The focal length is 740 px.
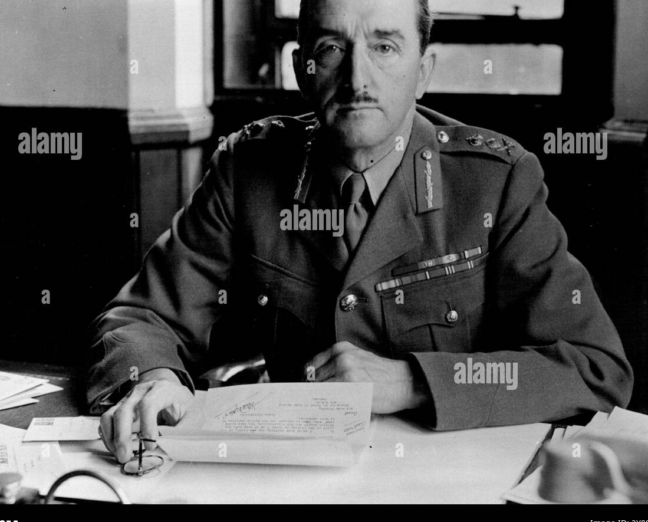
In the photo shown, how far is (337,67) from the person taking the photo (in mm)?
1228

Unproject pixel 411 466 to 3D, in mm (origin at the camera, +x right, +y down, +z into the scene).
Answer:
(112, 263, 948)

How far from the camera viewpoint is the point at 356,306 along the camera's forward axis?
1266 mm

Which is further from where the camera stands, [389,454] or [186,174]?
[186,174]

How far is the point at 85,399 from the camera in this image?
118 cm

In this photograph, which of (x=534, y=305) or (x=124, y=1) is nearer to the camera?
(x=534, y=305)

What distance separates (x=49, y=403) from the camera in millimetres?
1168

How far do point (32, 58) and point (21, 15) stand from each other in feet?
0.33

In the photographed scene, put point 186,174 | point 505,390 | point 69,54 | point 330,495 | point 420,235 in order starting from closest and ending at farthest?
point 330,495 → point 505,390 → point 420,235 → point 69,54 → point 186,174

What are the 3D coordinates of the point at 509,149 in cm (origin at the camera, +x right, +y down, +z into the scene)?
(33, -20, 130)

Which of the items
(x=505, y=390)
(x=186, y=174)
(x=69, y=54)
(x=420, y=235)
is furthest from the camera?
(x=186, y=174)

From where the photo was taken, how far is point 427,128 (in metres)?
1.34

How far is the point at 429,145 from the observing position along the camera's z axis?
132 centimetres

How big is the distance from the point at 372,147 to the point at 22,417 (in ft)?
2.36

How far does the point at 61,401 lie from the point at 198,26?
0.94m

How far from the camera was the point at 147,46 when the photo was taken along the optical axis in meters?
1.70

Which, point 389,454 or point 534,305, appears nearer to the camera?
point 389,454

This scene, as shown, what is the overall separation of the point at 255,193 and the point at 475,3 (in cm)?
56

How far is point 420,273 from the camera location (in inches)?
50.3

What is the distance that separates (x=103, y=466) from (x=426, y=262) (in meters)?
0.62

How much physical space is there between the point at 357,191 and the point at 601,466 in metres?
0.60

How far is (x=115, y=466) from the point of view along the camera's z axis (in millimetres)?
947

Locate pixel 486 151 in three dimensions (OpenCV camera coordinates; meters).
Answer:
(0.29, -0.19, 1.30)
